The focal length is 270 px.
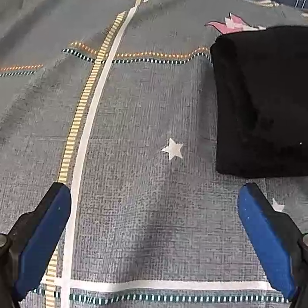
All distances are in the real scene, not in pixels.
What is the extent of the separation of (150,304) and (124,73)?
0.639 ft

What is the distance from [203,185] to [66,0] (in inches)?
12.27

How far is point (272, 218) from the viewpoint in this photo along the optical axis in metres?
0.085

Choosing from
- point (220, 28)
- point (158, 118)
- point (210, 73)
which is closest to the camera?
point (158, 118)

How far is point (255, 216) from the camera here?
0.308 ft

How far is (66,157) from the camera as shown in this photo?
0.196 m

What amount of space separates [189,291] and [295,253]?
11.4 cm

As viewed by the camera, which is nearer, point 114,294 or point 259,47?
point 114,294

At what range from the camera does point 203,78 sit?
0.233 meters

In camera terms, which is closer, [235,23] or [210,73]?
[210,73]

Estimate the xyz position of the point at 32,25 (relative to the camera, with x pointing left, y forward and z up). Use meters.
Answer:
(0.152, 0.274, 0.154)

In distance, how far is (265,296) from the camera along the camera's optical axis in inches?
6.28

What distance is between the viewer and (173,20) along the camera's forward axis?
11.23 inches

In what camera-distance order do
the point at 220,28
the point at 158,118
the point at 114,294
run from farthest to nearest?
the point at 220,28, the point at 158,118, the point at 114,294

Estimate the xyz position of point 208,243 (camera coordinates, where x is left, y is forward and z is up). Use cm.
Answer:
(-3.7, 17.5, -6.3)

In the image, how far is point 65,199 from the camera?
0.345 feet

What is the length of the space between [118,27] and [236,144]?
0.604ft

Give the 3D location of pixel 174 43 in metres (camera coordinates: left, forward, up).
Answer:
(-0.022, 0.262, 0.116)

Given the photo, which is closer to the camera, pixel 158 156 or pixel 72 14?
pixel 158 156

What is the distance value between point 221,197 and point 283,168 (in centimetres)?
4.9

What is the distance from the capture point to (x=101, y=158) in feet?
0.647

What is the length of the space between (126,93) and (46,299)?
18.0cm

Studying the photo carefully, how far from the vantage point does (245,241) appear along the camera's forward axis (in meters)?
0.175
